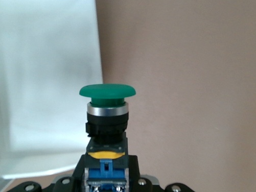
- Out of the button seen at (x=107, y=113) and pixel (x=3, y=112), which one is the farther away?
- Pixel (x=3, y=112)
- What's the depth of pixel (x=151, y=9) in this frame? A rough figure will do. Write numbers in words.
- Three hundred sixty-four millimetres
- Estimate how far the button seen at (x=107, y=113) lies from pixel (x=131, y=190) in the physical scene. A rough figure will do. Write numbers in words.
- Forty-eight millimetres
- From the camera, how far is pixel (x=31, y=156)? A rough figure will do. Write numbers in words.
- Three hundred four millimetres
